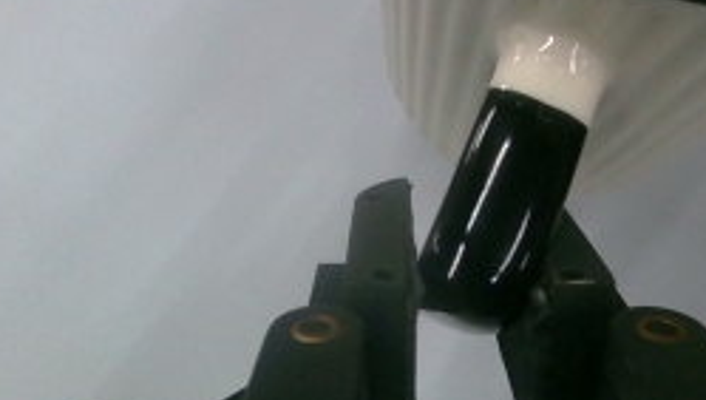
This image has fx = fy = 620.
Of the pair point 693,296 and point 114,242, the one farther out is point 114,242.
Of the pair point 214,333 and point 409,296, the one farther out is point 214,333.
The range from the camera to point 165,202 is 20.9 cm.
